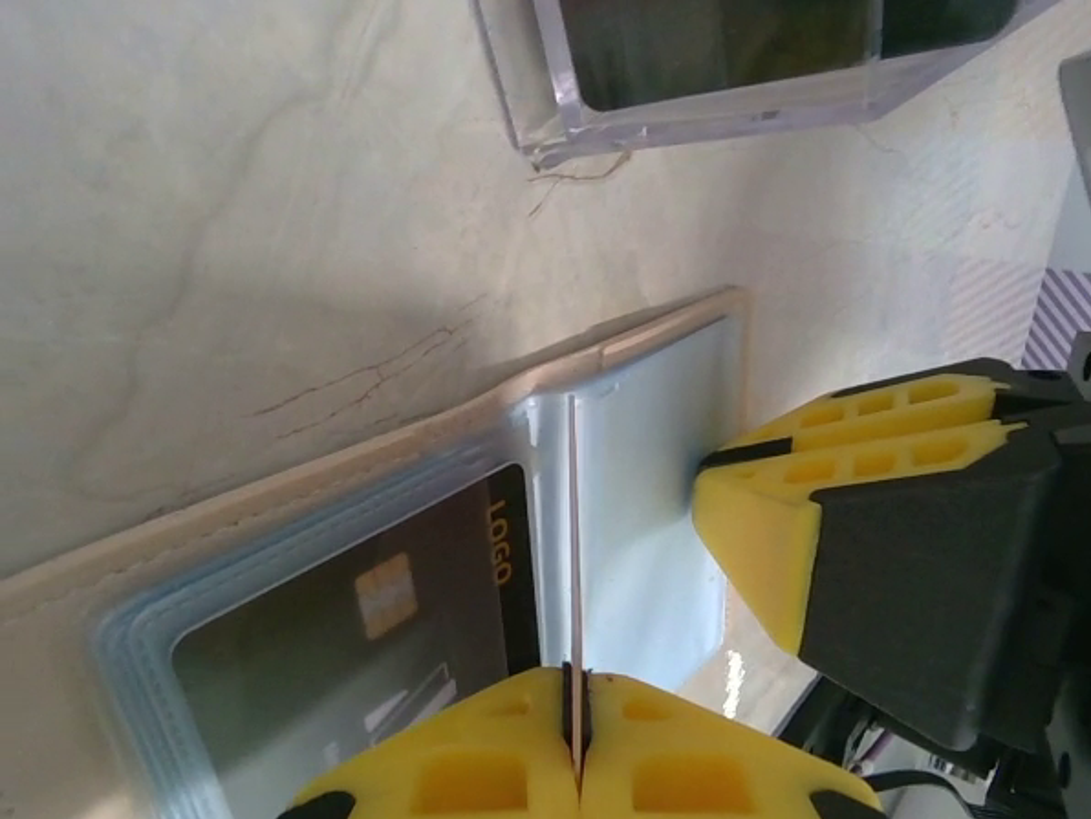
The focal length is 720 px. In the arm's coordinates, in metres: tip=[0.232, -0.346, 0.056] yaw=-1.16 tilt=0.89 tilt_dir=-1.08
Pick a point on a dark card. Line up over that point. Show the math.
Dark card: pixel (348, 633)
Where the gripper would land: (435, 628)
Error right in the image: about -0.014 m
Error up in the image: about 0.007 m
Image right, in the arm's axes = (cos(yaw), sin(yaw)) = (cos(-1.16), sin(-1.16)) = (0.399, -0.917)
Image up, in the arm's axes = (-sin(yaw), cos(yaw)) = (0.917, 0.399)
Move = error right * image right + error up * image up = -0.014 * (0.399, -0.917) + 0.007 * (0.917, 0.399) = (0.001, 0.016) m
Target = tip + move = (0.232, -0.346) + (0.001, 0.016) = (0.233, -0.330) m
Distance to move = sqrt(0.001^2 + 0.016^2) = 0.016 m
Already lined up (within 0.02 m)? 0.016 < 0.02, so yes
